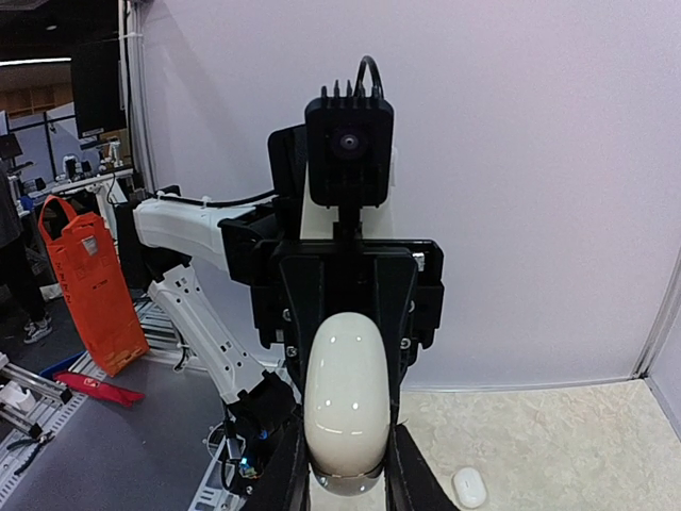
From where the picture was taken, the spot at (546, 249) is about 547 millimetres away.
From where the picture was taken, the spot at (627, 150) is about 453 millimetres away.
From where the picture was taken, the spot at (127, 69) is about 496 millimetres away.
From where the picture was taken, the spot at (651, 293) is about 540 millimetres away.
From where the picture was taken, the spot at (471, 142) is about 500 millimetres away.
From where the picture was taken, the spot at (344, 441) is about 76 millimetres away.
